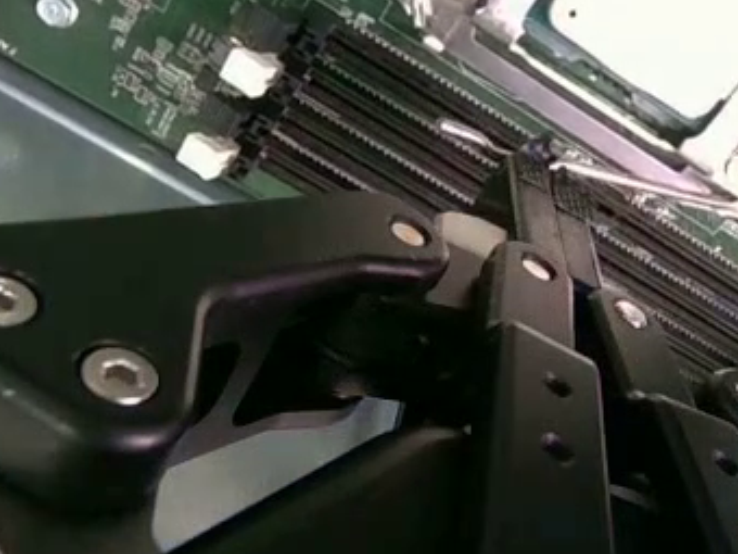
the spot at [558, 200] camera depth: 14.5 centimetres
the spot at [192, 400] depth (from camera): 7.6 centimetres
distance camera to the spot at [367, 387]: 11.1 centimetres
the spot at [552, 250] distance to camera: 12.9 centimetres
d(the spot at [37, 53], the spot at [192, 400]): 13.5 centimetres
camera-to-spot at [294, 326] distance: 10.8 centimetres
the spot at [37, 53] camera range: 18.6 centimetres
